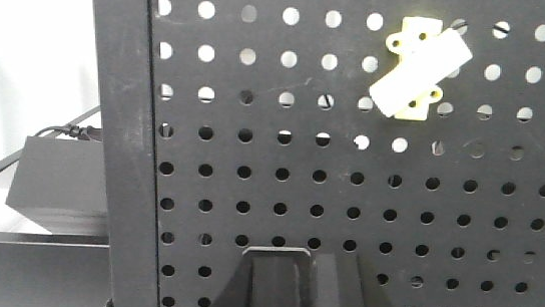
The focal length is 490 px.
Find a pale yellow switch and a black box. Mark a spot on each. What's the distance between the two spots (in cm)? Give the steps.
Pale yellow switch: at (418, 72), depth ≈ 17.3 cm
Black box: at (54, 186), depth ≈ 24.9 cm
Difference in the image plane ≈ 17.0 cm
Depth difference = 24.9 − 17.3 = 7.6 cm
Straight-line distance = √(difference in the image plane² + depth difference²) = √(17.0² + 7.6²) = 18.6 cm
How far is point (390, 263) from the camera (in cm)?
21.4
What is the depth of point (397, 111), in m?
0.176
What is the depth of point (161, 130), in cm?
19.5
